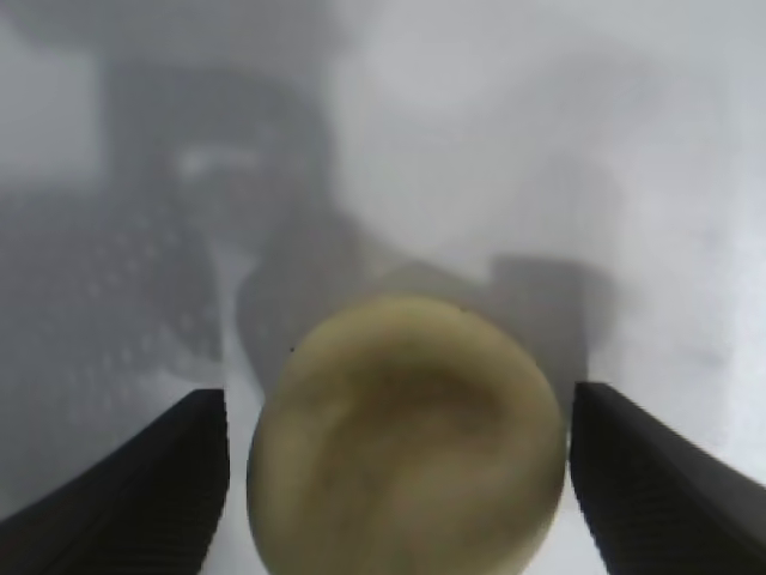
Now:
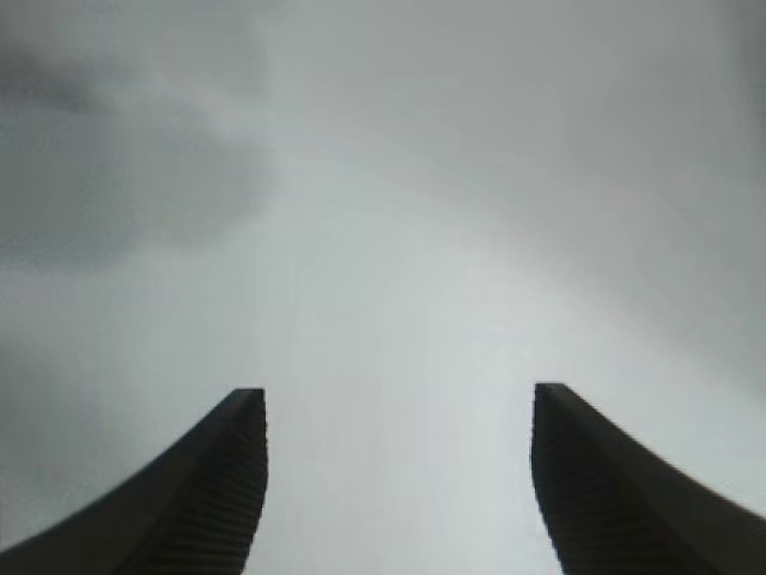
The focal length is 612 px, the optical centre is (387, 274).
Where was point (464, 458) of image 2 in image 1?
out of view
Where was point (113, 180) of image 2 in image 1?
out of view
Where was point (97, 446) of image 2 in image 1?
out of view
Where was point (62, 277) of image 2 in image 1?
out of view
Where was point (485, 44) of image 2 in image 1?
out of view
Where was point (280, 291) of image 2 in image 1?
out of view
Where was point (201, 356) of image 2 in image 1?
out of view
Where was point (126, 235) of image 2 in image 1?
out of view
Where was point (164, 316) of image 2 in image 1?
out of view
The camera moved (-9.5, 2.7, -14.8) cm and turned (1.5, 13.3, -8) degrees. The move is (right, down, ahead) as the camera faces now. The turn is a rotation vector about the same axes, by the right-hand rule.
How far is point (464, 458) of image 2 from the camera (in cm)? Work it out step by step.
In image 1: out of view, so can't triangulate
Estimated depth: about 29.8 cm
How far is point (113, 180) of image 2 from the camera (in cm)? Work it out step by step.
In image 1: out of view, so can't triangulate
Estimated depth: about 27.6 cm
